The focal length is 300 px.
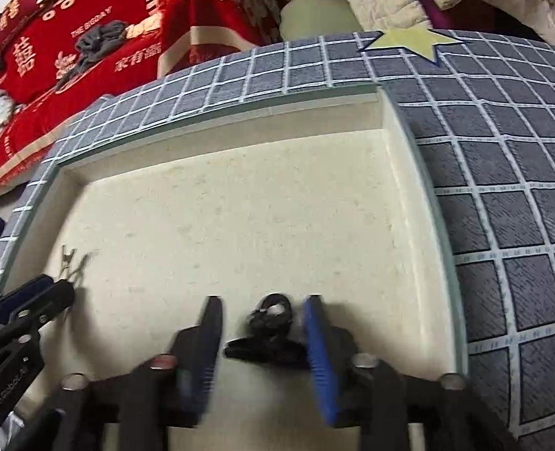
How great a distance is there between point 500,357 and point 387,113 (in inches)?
5.69

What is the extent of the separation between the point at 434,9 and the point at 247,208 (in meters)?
0.502

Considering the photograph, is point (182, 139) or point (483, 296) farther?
point (182, 139)

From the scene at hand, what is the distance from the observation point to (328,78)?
0.241 metres

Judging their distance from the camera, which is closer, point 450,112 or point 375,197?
point 375,197

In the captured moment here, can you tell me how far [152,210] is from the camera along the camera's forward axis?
0.198 meters

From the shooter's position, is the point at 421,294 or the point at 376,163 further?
the point at 376,163

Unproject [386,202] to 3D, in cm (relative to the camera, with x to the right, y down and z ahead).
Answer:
(6.0, -1.3, 15.6)

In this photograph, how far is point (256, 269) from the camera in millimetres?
152

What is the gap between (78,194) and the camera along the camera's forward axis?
0.244 metres

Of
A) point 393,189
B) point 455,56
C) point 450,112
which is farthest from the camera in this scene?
point 455,56

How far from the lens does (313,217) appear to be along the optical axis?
162 millimetres

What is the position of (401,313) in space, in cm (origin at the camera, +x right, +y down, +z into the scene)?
(5.6, 3.9, 12.1)

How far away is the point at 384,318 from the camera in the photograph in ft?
0.402

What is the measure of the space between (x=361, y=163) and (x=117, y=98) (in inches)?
14.25

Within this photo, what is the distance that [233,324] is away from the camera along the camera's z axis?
0.137 metres

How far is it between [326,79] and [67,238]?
26.5 centimetres

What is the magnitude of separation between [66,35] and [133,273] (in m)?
1.808

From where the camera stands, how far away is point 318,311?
0.108 metres

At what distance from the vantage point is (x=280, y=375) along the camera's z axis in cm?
11.8

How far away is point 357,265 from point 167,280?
10.4 centimetres

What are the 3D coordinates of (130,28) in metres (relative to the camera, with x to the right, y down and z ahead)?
(-0.657, -0.913, 1.035)

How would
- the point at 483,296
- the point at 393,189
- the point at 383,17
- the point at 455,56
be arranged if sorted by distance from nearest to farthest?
1. the point at 483,296
2. the point at 393,189
3. the point at 455,56
4. the point at 383,17
